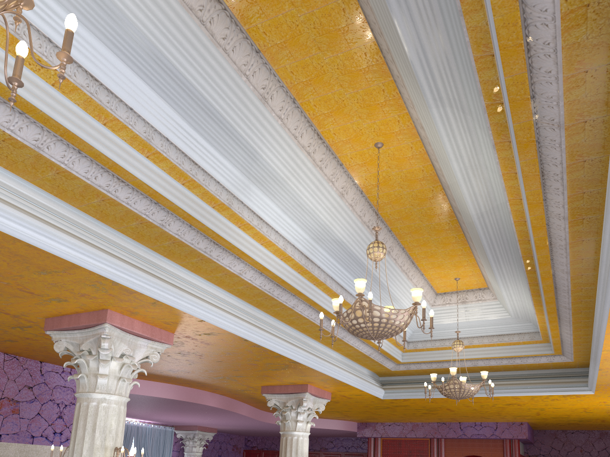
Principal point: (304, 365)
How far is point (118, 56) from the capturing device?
3609 mm

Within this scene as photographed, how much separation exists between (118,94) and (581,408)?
1076 cm

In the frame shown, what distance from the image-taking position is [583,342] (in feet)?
26.1

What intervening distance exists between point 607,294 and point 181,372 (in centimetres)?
675

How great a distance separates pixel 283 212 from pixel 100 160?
7.13 feet

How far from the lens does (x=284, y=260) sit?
6132 millimetres

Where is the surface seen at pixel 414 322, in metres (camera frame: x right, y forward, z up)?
(2.04, 9.54, 0.81)

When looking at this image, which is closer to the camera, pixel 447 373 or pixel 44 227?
pixel 44 227

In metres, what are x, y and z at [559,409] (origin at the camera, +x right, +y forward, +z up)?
(5.63, 11.30, -0.97)

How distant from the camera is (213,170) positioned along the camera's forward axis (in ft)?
15.5

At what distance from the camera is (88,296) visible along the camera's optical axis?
5157mm

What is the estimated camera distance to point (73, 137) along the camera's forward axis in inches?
145

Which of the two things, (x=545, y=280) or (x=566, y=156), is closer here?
(x=566, y=156)

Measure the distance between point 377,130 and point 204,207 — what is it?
6.15 feet

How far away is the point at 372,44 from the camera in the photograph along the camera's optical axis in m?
4.03

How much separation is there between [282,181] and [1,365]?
5.74 meters

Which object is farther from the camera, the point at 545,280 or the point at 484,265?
the point at 484,265

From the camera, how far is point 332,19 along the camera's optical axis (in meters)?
3.83

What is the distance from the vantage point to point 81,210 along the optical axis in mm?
4553

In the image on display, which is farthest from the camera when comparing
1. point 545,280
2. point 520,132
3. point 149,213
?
point 545,280

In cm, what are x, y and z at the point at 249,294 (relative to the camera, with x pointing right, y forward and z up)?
(-71, 653, 91)

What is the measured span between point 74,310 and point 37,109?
2.60 meters

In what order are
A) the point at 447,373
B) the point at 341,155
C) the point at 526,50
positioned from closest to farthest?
the point at 526,50 < the point at 341,155 < the point at 447,373
